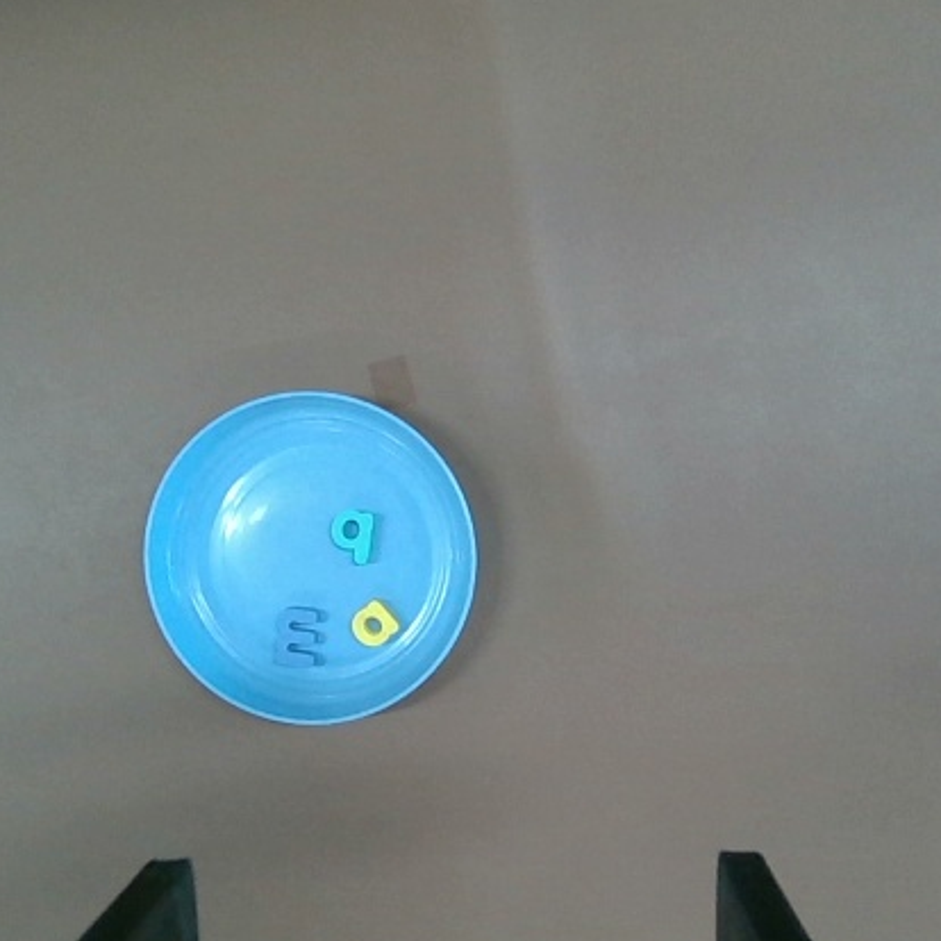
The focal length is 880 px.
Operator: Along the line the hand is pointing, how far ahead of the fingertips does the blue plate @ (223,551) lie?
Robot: 14.9 inches.
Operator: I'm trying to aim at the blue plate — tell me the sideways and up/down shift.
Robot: 6.7 inches left and 0.9 inches up should do it.
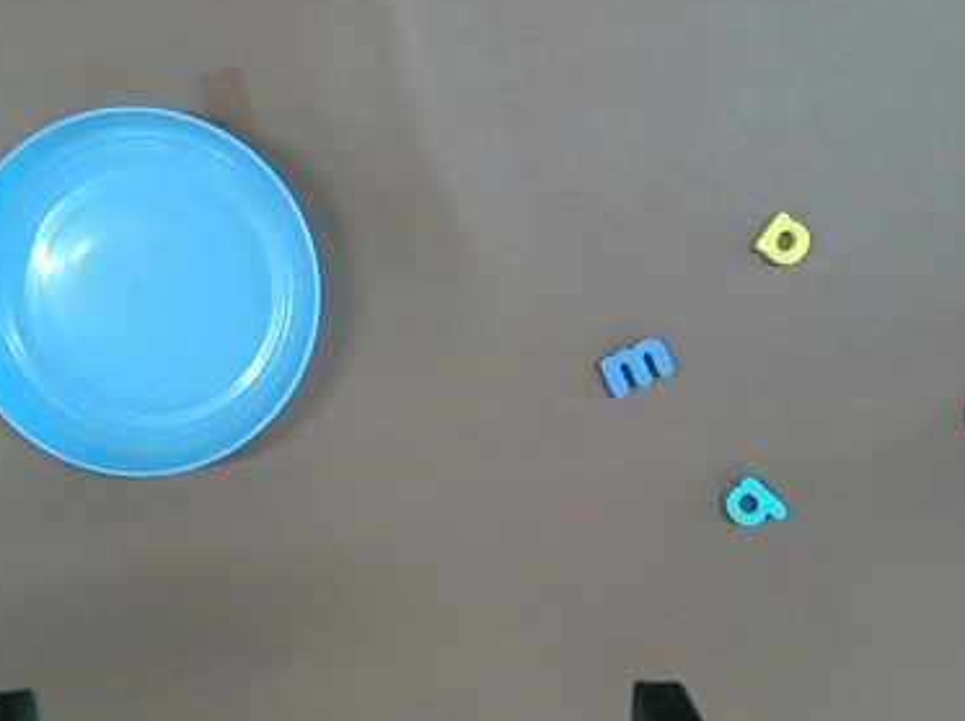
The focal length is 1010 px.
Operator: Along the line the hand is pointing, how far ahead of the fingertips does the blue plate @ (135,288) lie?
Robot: 15.5 inches.
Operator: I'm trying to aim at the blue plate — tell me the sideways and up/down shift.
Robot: 5.4 inches left and 1.9 inches up should do it.
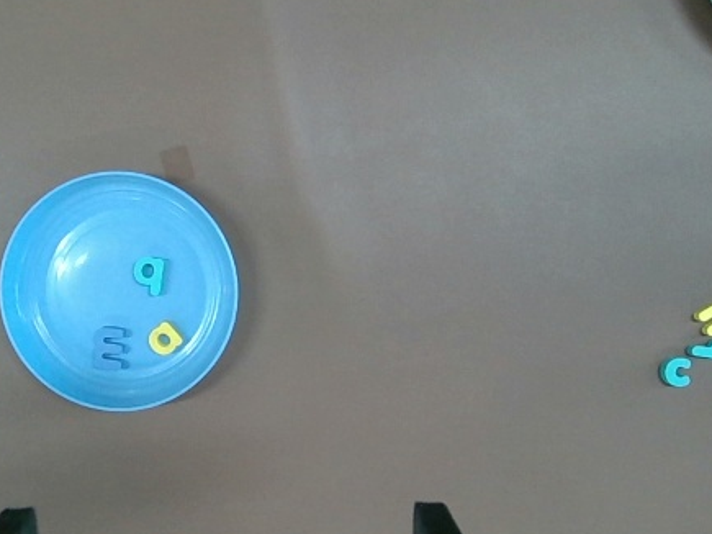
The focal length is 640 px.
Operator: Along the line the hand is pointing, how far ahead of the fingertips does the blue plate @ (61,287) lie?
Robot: 14.9 inches.
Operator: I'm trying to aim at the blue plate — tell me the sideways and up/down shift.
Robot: 6.6 inches left and 0.8 inches up should do it.
